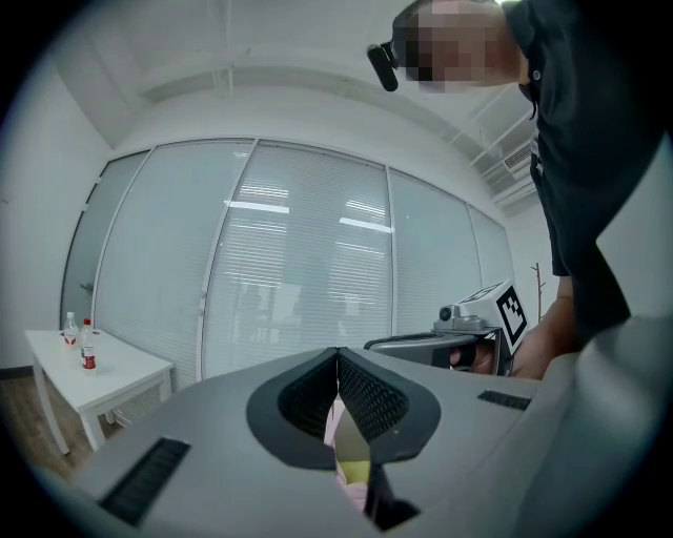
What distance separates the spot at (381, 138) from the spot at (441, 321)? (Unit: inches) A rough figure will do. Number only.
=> 72
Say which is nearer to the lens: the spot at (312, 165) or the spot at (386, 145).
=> spot at (312, 165)
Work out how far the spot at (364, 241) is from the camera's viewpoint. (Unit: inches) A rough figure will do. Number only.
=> 40
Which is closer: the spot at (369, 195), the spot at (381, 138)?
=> spot at (369, 195)
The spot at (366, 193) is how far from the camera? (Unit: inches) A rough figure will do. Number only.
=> 43
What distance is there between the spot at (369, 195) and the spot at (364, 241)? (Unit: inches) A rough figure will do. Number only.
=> 15
